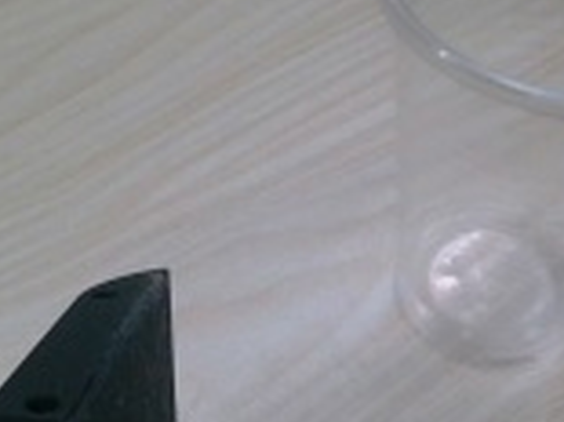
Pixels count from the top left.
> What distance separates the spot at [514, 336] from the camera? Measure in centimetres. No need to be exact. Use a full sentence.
The range from the camera to the spot at [514, 336] is 19 cm.
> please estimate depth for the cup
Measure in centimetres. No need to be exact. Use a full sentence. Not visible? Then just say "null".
The cup is at a depth of 17 cm.
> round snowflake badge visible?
No.
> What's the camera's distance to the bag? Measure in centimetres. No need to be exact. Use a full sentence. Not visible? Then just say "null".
null
